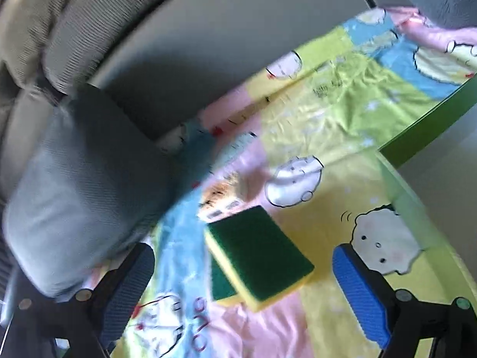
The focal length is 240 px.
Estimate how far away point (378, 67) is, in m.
0.291
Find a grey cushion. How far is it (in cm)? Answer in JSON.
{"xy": [94, 185], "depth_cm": 35.7}
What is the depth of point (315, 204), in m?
0.239
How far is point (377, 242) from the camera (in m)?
0.174
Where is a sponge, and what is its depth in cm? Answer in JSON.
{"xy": [264, 266], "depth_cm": 17.7}
